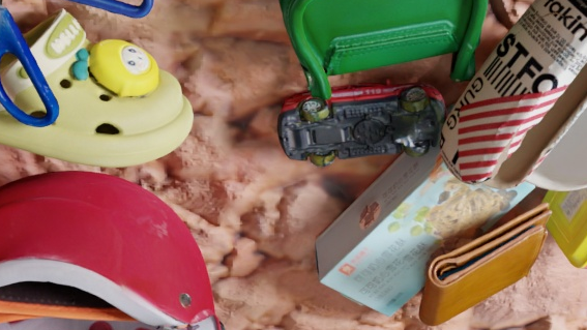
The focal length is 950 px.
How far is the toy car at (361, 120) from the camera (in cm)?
67.9
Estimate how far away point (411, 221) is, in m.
0.709
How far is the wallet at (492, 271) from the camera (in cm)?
73.5
